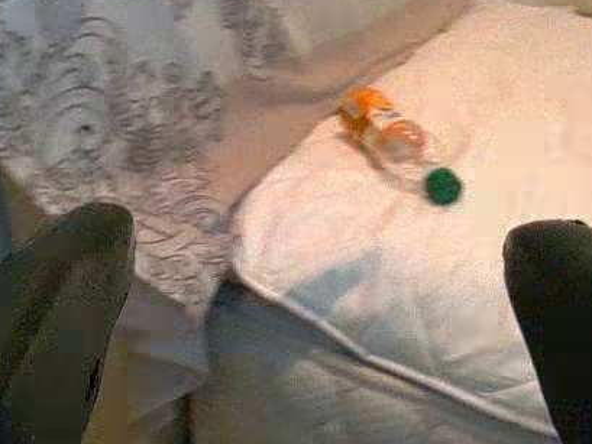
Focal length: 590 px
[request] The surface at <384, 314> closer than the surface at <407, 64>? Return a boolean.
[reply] true
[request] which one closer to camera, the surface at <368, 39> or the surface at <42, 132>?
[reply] the surface at <42, 132>
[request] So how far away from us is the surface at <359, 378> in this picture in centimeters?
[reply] ~48.7 cm
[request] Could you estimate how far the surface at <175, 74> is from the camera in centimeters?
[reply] ~50.1 cm
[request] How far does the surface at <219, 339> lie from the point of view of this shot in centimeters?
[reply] ~53.1 cm
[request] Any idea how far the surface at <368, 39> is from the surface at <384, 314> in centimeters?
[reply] ~53.0 cm
